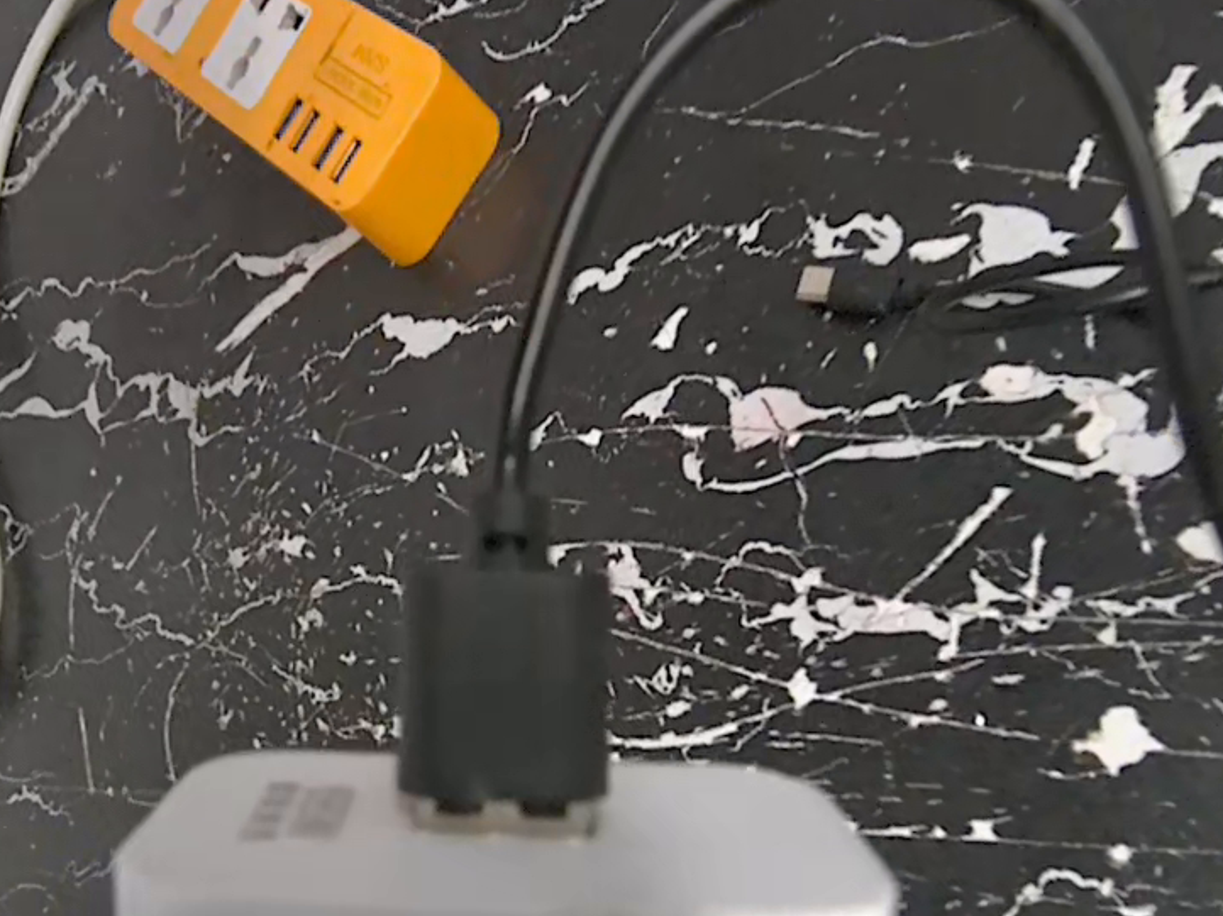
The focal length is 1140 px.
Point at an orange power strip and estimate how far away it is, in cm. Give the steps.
Position in the image: (298, 71)
Opposite edges: (251, 143), (360, 5)
Span in the image = sqrt((360 - 251)**2 + (143 - 5)**2) = 176 px
Actual span ~ 4.8 cm
Distance = focal length * actual span / span in the image = 1140 * 4.8 / 176 = 31.1 cm
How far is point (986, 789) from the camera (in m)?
0.225
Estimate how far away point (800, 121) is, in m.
0.278
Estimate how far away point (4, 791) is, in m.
0.383
